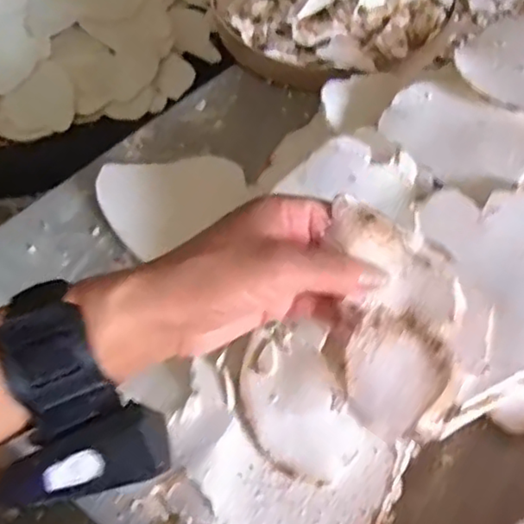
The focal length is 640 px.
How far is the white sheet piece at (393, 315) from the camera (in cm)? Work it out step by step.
Endpoints: (362, 201), (387, 442)
Physical span ≈ 12.2 cm
Apparent span = √((387 − 362)² + (442 − 201)²) = 242 px
Distance from the camera = focal length × physical span ÷ apparent span = 640 × 12.2 ÷ 242 = 32.3 cm
